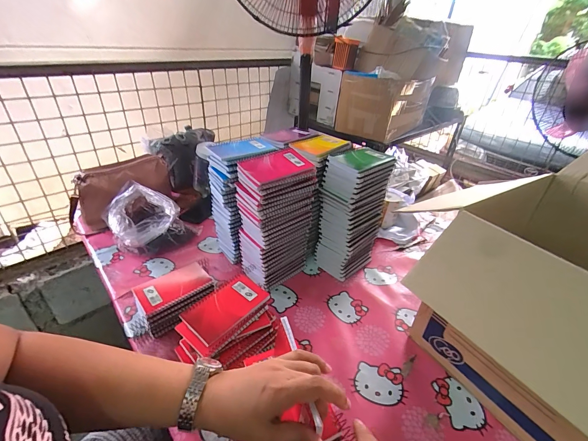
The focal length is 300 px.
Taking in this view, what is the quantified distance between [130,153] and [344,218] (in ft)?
2.519

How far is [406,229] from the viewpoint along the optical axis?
2.894 feet

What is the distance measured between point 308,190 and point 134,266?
0.464m

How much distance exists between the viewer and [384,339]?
0.581m

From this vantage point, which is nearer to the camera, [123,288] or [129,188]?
[123,288]

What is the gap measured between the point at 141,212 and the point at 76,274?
0.423 meters

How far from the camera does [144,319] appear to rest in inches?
20.24

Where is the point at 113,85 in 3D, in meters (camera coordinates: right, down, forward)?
(-0.536, -0.400, 0.876)

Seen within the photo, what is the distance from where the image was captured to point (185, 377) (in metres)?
0.300

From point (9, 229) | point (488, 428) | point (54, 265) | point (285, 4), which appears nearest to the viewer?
point (488, 428)

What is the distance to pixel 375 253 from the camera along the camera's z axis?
80.8cm

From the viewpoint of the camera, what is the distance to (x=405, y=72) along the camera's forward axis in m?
1.072

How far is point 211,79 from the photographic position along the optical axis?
1067 mm

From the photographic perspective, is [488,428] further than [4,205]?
No

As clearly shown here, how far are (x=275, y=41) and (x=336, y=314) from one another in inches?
92.29

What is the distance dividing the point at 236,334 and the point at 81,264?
2.693 feet

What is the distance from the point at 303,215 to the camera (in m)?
0.641

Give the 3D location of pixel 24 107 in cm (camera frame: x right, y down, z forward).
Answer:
(-69.8, -29.1, 76.4)

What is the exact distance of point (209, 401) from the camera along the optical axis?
0.286 metres

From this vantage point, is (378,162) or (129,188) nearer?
(378,162)

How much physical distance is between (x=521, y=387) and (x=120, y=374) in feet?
1.741

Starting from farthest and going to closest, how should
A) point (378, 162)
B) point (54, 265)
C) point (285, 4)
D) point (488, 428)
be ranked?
1. point (54, 265)
2. point (285, 4)
3. point (378, 162)
4. point (488, 428)

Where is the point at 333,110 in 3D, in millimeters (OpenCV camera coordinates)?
(162, -446, 1199)
